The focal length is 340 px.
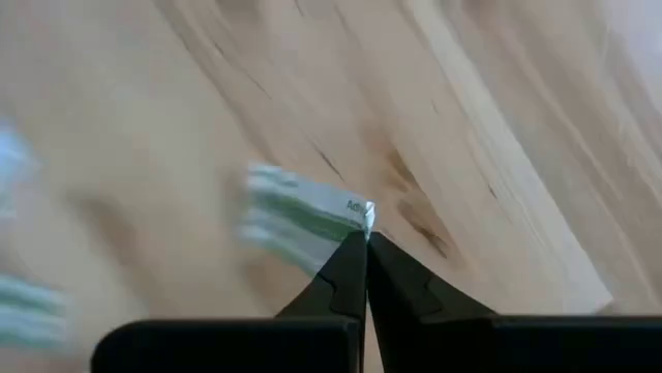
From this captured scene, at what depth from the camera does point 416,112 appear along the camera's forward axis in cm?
13.8

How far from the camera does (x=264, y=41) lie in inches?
5.36

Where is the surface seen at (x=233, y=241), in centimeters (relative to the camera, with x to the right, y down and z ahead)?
(-4.5, 2.4, 14.4)

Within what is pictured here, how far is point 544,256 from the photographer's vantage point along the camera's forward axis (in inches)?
5.58

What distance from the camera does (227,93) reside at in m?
0.138

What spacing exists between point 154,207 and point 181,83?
0.054 m

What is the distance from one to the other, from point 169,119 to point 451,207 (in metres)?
0.124

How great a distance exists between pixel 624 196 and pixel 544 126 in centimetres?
4.5

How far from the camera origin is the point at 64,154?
0.465 ft

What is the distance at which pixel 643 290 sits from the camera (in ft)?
0.466

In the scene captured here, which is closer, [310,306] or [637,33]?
[310,306]

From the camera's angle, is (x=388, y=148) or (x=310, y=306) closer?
(x=310, y=306)

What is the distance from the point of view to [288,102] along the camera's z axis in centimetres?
13.8

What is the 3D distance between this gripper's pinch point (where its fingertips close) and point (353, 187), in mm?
37

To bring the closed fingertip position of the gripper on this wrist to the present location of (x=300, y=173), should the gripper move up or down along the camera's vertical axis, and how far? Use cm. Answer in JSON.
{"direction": "up", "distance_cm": 2.4}

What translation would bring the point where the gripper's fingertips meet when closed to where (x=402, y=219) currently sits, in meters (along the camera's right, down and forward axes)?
(0.017, -0.005, 0.032)

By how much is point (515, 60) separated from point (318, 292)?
12.5cm

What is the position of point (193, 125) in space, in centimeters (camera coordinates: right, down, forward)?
(-6.0, -2.5, 14.0)

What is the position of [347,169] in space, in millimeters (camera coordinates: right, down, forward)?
(4, -7, 140)

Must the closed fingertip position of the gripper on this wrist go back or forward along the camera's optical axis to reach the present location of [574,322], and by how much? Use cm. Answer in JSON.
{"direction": "back", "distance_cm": 7.4}

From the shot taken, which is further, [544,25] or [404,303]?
[544,25]

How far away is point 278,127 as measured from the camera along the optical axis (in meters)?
0.139

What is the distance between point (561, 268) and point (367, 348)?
0.295 feet

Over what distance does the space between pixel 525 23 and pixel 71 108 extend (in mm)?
191

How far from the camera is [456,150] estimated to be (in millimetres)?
139
